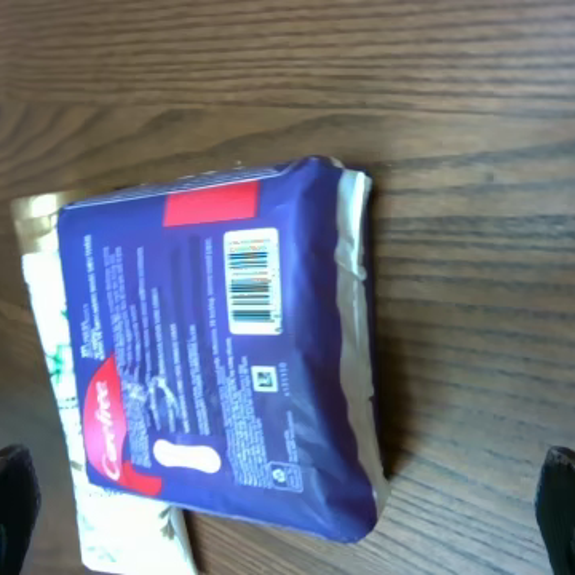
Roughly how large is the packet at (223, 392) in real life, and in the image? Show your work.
Actual span ≈ 12.0 cm
Opposite edges: (212, 173), (230, 516)
Span in pixels = √((230 − 212)² + (516 − 173)²) = 343 px
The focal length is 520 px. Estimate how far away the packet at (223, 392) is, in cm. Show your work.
Distance = focal length × actual span ÷ span in pixels = 520 × 12.0 ÷ 343 = 18.2 cm
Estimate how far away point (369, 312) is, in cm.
19.1
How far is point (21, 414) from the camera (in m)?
0.34
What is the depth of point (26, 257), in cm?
23.1
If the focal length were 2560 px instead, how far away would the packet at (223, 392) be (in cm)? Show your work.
Distance = focal length × actual span ÷ span in pixels = 2560 × 12.0 ÷ 343 = 89.6 cm
